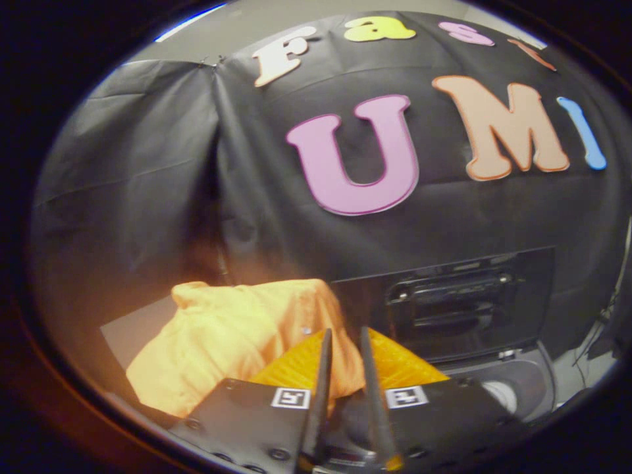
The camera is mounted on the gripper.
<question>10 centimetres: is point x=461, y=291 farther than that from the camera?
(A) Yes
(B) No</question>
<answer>(A)</answer>
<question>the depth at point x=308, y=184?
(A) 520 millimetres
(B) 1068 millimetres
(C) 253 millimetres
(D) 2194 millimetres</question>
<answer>(A)</answer>
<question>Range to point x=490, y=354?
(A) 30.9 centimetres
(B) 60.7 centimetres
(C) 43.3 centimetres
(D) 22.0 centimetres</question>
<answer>(D)</answer>
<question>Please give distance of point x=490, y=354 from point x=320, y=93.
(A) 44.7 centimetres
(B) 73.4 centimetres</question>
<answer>(B)</answer>
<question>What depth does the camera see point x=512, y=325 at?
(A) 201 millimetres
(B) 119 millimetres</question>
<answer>(A)</answer>
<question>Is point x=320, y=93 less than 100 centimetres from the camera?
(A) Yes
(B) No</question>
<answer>(A)</answer>
